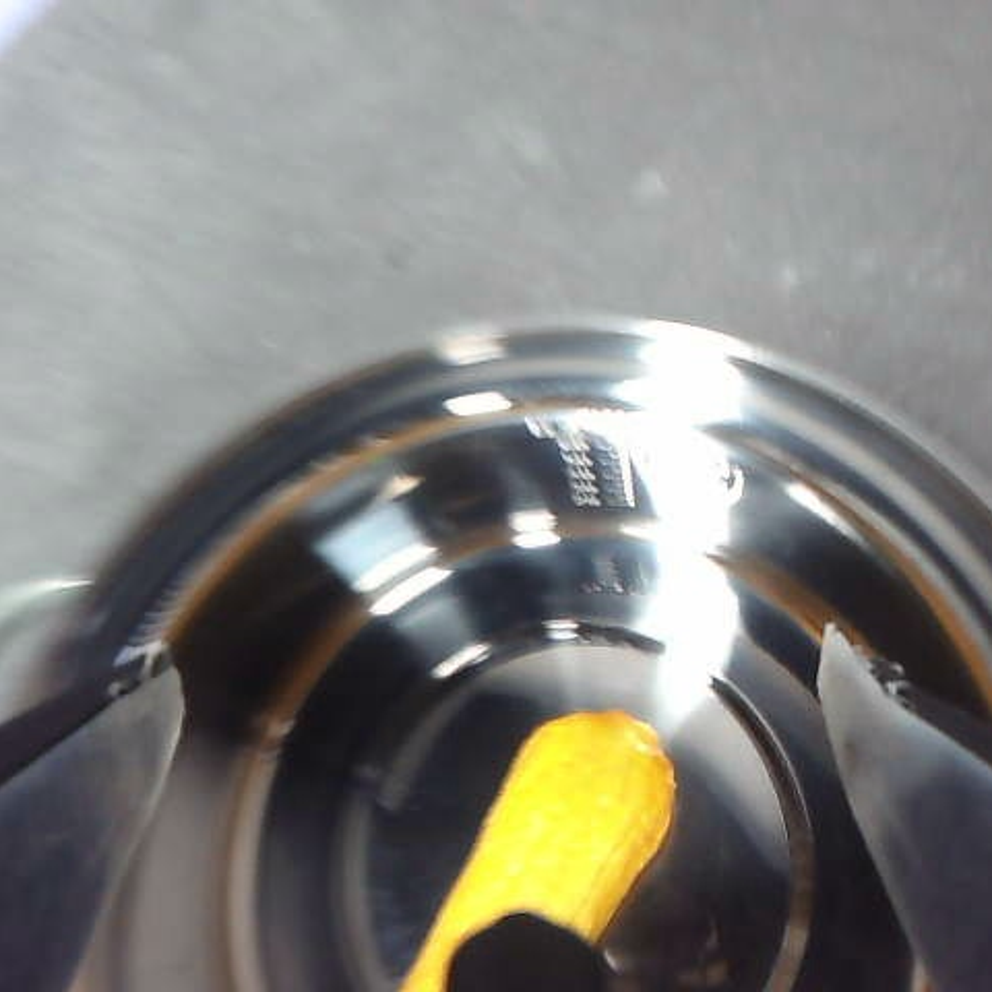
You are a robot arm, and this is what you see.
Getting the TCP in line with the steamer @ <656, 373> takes 1.4 in to the right and 0.7 in up.
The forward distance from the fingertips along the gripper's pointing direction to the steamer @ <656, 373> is 4.0 in.
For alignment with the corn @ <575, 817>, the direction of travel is right.
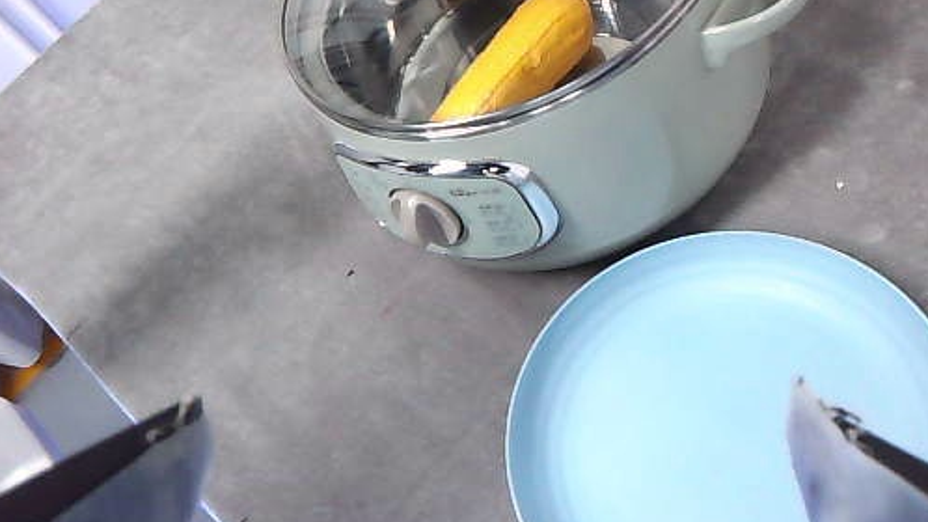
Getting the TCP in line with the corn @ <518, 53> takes 0.3 in to the right and 0.5 in up.
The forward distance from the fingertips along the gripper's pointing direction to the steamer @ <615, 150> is 10.1 in.
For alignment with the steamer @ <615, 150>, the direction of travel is right.
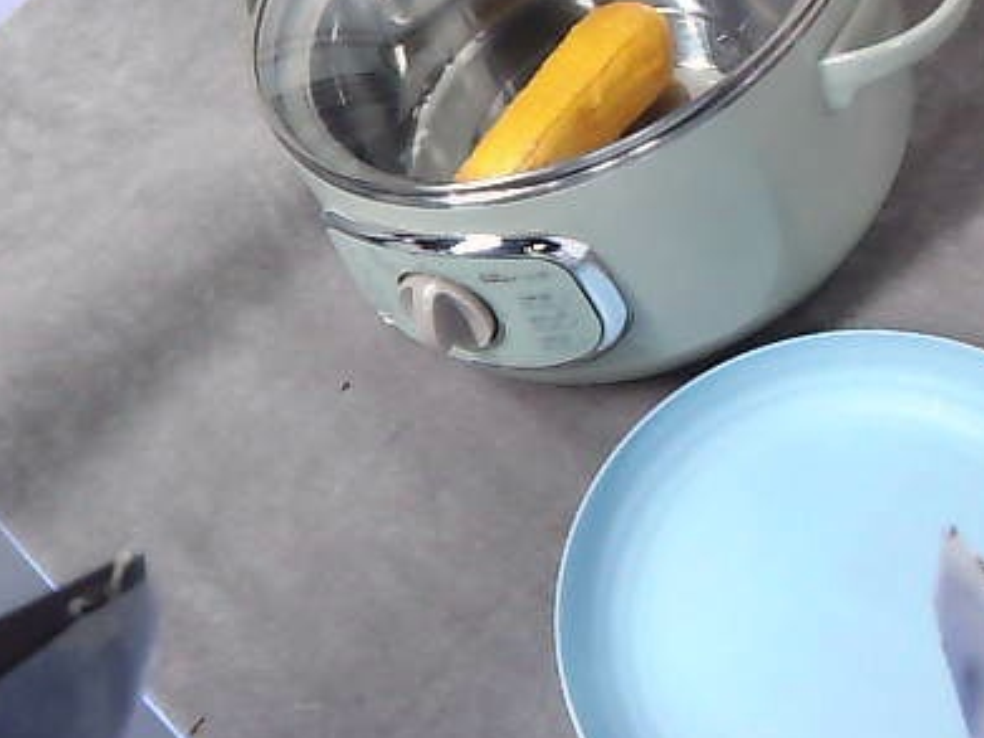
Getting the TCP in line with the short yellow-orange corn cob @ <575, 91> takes 0.3 in to the right and 0.4 in up.
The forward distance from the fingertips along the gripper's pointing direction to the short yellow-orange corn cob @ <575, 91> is 13.6 in.
